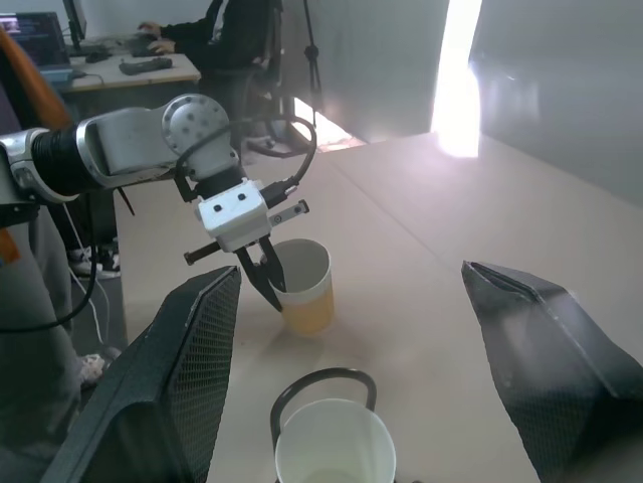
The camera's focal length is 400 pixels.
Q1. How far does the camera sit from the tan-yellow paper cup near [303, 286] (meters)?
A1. Around 0.421m.

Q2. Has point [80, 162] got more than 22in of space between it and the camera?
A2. No

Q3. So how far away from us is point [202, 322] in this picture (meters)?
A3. Roughly 0.075m.

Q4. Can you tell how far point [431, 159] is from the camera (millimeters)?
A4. 801mm from the camera.

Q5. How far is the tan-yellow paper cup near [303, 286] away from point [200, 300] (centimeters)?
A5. Straight line: 34.6cm.

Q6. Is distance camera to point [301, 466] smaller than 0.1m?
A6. No

